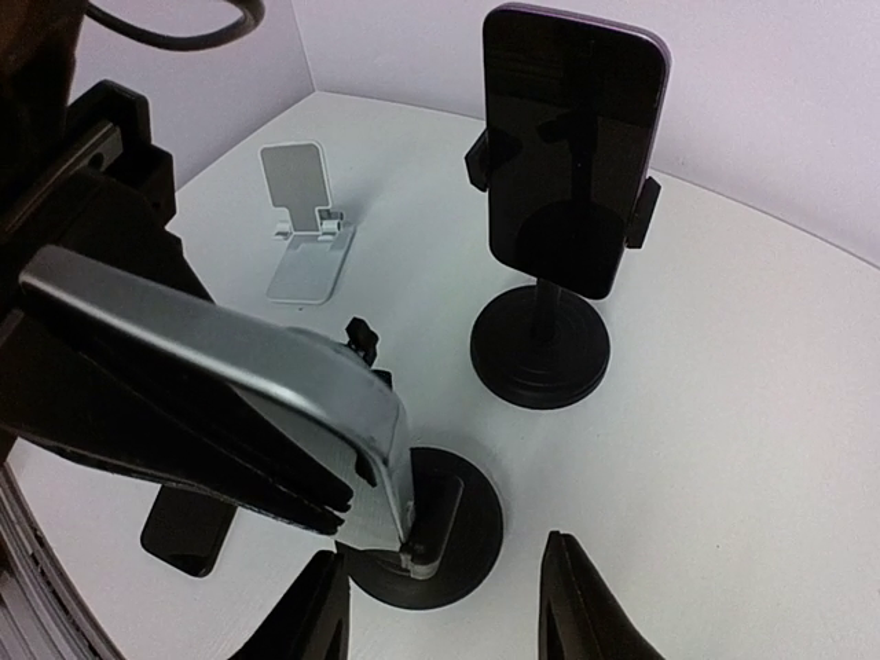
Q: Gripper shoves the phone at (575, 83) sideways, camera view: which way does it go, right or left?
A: right
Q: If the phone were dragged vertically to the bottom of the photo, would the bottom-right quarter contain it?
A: yes
